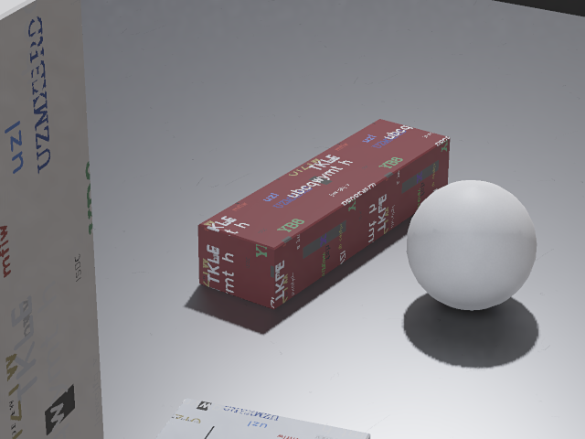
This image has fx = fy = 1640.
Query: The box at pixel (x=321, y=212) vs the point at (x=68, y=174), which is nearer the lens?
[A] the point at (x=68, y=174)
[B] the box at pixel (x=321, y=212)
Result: [A]
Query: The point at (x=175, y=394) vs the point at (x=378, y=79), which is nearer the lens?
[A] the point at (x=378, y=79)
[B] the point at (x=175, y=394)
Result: [B]
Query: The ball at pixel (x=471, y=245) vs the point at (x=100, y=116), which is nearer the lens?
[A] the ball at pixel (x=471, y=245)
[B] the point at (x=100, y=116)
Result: [A]
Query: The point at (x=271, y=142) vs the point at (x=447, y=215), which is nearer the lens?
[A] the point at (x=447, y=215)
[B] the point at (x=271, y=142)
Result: [A]
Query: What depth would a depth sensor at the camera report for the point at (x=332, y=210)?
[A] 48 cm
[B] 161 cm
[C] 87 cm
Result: [C]
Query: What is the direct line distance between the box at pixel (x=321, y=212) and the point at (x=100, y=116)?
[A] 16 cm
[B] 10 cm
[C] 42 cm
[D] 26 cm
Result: [D]
